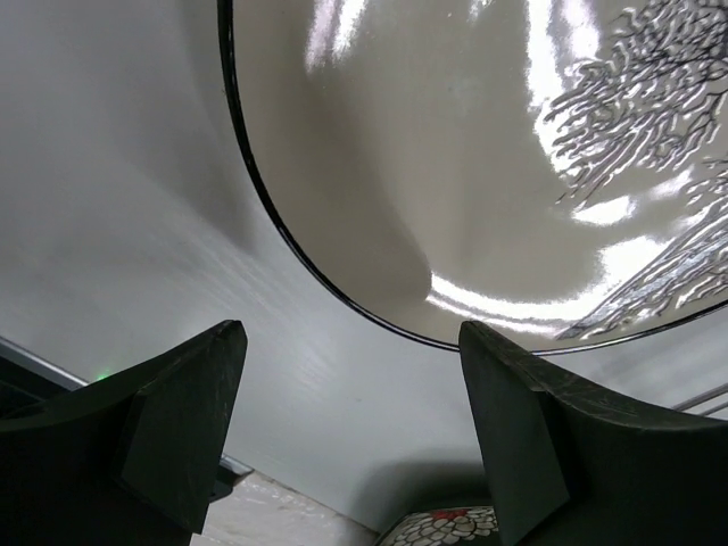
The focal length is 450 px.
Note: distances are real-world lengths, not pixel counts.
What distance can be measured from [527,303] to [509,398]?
8.9 centimetres

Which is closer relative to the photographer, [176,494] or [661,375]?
[176,494]

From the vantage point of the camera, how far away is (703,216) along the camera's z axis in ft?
0.52

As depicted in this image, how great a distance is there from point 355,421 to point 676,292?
0.532 ft

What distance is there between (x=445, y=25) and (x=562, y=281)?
0.346ft

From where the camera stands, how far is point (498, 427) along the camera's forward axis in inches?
4.23

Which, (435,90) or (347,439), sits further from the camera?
(347,439)

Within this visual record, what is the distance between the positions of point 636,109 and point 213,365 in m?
0.14

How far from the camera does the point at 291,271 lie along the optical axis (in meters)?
0.17

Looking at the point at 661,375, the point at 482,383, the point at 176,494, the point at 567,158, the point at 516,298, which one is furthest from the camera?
the point at 661,375

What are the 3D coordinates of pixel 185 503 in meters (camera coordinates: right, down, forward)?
(-0.042, 0.052, 0.103)

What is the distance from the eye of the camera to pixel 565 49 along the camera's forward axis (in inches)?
4.81

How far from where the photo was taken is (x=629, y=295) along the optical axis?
17.6 centimetres

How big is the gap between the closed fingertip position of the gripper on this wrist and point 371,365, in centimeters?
6.7

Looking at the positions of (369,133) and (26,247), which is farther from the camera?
(26,247)

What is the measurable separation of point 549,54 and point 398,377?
0.15 metres

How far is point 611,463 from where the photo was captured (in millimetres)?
57

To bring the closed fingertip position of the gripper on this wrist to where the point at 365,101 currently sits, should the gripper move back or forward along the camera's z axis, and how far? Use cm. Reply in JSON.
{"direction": "back", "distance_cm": 2.2}

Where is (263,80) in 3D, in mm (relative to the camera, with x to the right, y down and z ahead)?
(-28, -53, 118)

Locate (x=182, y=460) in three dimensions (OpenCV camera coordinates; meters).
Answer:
(-0.042, 0.041, 0.101)

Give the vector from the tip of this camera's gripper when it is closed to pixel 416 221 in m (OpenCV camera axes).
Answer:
(0.023, -0.036, 0.005)

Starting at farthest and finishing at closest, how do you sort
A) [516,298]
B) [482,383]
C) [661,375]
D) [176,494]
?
[661,375] > [516,298] > [482,383] > [176,494]

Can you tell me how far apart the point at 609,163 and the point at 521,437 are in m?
0.10

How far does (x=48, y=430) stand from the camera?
0.198ft

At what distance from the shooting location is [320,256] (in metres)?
0.15

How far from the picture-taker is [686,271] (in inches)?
6.71

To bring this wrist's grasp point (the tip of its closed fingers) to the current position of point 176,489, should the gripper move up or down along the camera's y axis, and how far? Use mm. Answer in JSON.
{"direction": "down", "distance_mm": 30}
